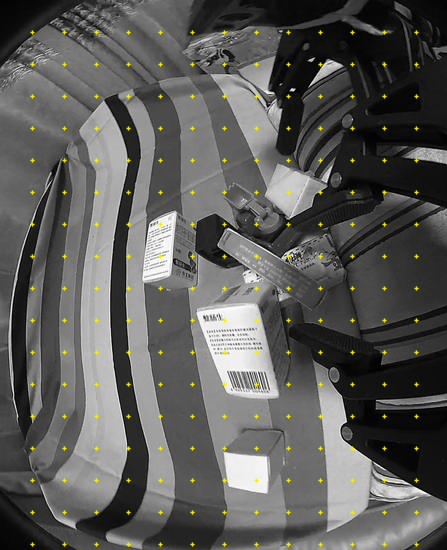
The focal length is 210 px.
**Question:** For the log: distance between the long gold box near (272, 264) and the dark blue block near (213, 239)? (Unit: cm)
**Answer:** roughly 5.3cm

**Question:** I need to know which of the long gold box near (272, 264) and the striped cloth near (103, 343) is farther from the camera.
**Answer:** the striped cloth

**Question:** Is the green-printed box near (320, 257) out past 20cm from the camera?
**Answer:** no

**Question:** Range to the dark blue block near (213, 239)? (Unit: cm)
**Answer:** roughly 15.2cm

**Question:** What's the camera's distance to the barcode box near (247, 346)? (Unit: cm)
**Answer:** roughly 11.6cm

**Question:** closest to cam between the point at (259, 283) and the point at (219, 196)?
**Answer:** the point at (259, 283)

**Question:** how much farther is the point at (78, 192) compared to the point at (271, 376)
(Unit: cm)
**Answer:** roughly 31.0cm

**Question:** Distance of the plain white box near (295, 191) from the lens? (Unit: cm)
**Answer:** roughly 12.9cm

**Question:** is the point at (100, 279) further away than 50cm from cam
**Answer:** no

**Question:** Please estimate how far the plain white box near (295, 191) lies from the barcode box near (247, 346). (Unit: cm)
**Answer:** roughly 10.3cm

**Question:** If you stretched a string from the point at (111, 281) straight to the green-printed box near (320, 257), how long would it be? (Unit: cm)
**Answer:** roughly 29.0cm

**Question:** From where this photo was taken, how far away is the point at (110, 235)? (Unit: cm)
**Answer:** roughly 32.2cm

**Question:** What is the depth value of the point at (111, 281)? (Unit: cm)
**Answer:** roughly 28.3cm

